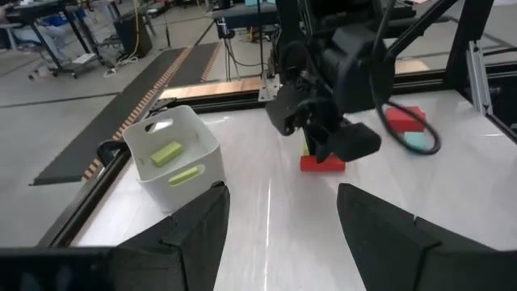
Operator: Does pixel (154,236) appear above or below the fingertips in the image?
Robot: below
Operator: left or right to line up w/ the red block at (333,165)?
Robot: right
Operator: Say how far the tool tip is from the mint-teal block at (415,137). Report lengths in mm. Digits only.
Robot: 432
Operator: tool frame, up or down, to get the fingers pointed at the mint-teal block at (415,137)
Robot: down
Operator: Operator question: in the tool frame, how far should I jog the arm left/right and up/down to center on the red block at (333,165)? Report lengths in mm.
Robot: right: 109 and down: 120
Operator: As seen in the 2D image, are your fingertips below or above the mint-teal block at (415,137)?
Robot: below
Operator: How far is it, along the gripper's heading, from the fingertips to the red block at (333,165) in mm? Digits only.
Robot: 304
